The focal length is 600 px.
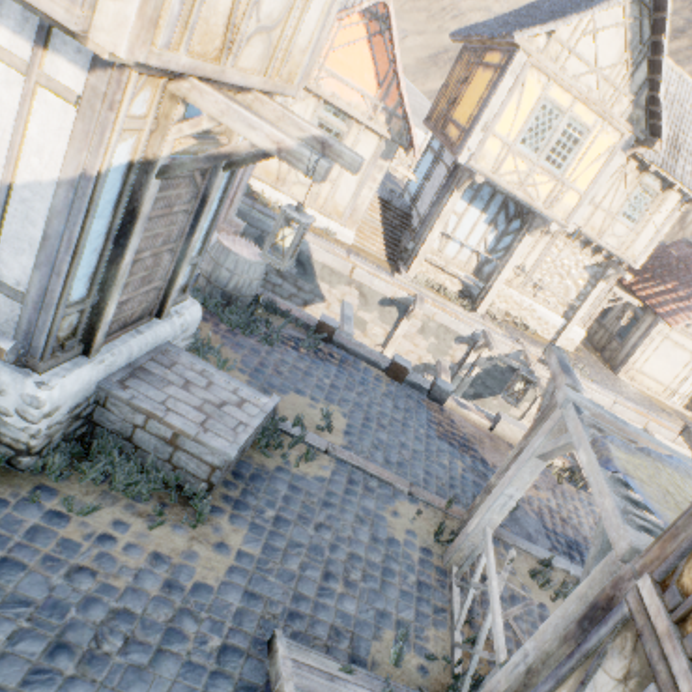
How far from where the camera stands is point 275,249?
6051 millimetres

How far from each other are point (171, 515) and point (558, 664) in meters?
4.33

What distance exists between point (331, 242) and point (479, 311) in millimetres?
5296

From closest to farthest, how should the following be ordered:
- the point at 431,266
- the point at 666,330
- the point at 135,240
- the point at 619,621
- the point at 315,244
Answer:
the point at 619,621, the point at 135,240, the point at 315,244, the point at 431,266, the point at 666,330

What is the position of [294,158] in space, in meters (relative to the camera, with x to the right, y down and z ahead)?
(-0.39, -1.59, 5.57)

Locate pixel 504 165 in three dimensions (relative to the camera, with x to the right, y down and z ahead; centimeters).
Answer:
(449, -497, 1695)

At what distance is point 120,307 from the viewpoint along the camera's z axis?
701 cm

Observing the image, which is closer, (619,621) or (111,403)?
(619,621)

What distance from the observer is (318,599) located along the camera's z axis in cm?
648

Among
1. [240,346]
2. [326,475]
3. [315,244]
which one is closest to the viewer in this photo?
[326,475]

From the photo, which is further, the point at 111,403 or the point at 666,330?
the point at 666,330

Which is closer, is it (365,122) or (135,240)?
(135,240)

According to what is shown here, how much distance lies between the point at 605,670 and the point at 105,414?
18.5ft

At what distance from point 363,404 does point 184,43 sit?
690cm

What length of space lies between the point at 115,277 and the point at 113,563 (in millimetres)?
2740

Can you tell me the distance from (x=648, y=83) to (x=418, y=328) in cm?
922

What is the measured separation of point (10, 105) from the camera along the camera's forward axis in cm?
540

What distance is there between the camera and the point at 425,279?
1994 centimetres

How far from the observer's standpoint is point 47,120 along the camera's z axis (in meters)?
5.37

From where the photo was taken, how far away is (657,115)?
1578 centimetres

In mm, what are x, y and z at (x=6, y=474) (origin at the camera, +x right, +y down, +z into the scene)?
(-3218, 1287, 6276)

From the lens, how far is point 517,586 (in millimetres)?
8259

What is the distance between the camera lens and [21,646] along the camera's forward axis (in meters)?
4.86
